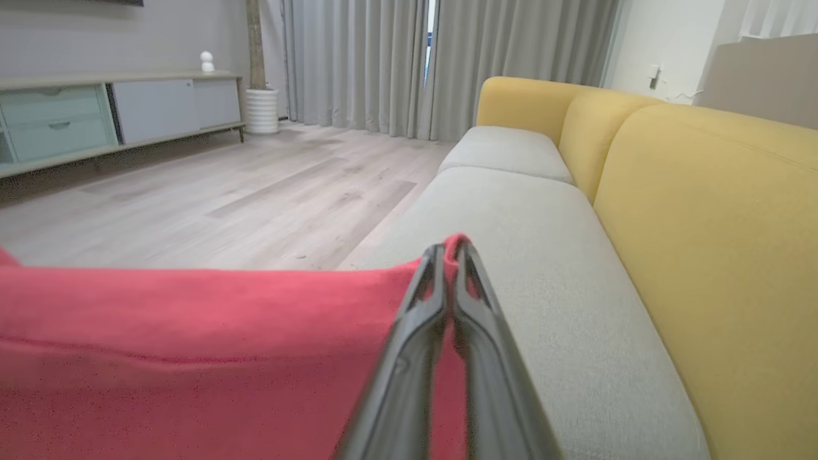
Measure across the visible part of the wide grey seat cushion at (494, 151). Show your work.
Real size ~ 52.0 cm
Edges: (452, 148), (561, 157)
Size in the image = sqrt((561 - 452)**2 + (157 - 148)**2) = 109 px
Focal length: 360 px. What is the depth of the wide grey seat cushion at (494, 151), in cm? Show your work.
Distance from the camera = focal length * real size / size in the image = 360 * 52.0 / 109 = 171.7 cm
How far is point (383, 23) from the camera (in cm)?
319.2
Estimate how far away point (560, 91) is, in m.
2.314
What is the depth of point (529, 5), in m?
2.940
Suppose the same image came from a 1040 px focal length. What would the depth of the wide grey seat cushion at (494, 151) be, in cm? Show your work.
Distance from the camera = focal length * real size / size in the image = 1040 * 52.0 / 109 = 496.1 cm
